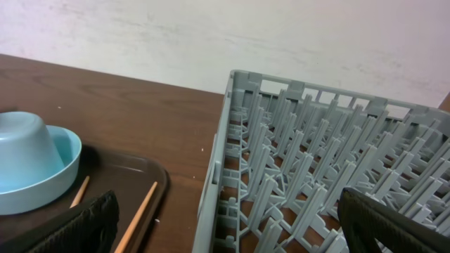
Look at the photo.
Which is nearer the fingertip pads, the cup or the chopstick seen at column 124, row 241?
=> The answer is the chopstick.
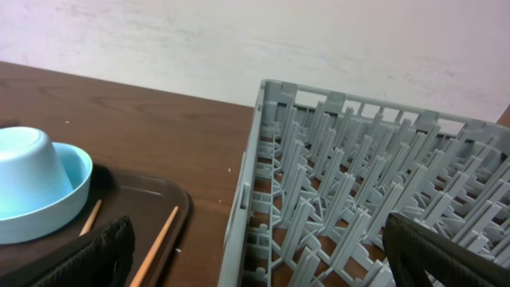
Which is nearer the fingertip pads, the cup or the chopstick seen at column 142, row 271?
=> The answer is the chopstick.
